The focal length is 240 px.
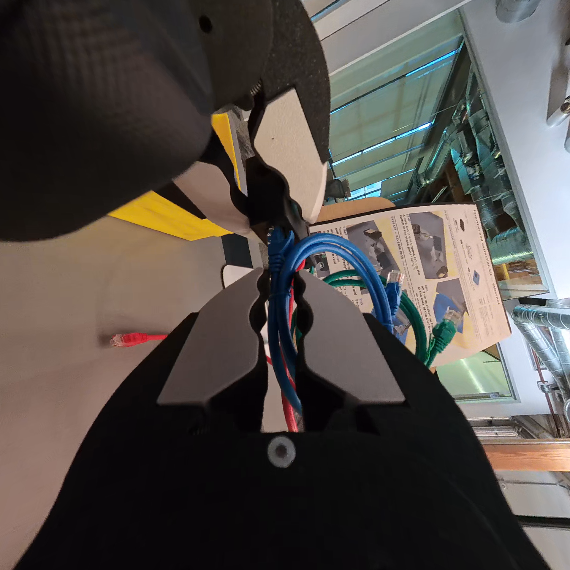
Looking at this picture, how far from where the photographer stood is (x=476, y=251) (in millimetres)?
487

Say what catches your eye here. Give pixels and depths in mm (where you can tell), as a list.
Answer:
- printed instruction sheet (432, 271): 434 mm
- green cord (413, 311)
- glossy blue cord (279, 311)

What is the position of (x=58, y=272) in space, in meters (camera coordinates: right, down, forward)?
(-0.214, -0.012, 0.225)

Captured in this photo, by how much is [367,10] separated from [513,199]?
2.602 meters

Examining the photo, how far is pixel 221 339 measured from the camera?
0.272ft

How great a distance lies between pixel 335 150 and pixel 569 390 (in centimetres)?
498.3

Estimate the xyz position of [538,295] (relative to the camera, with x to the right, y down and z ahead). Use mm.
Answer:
(2422, 98, 2289)

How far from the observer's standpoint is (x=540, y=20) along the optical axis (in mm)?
2119

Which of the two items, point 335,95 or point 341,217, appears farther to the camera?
point 335,95

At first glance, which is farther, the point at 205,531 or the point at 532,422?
the point at 532,422

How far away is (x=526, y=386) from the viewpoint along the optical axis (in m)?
3.145

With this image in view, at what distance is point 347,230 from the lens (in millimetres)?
431

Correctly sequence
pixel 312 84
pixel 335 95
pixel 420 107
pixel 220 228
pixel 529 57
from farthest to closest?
1. pixel 420 107
2. pixel 335 95
3. pixel 529 57
4. pixel 220 228
5. pixel 312 84

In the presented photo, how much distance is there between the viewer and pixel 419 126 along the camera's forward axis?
183.20 inches

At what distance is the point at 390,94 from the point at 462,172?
5.486 feet

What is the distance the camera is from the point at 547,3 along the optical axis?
2103 mm

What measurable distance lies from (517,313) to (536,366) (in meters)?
0.997

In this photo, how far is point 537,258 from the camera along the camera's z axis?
85.31 inches
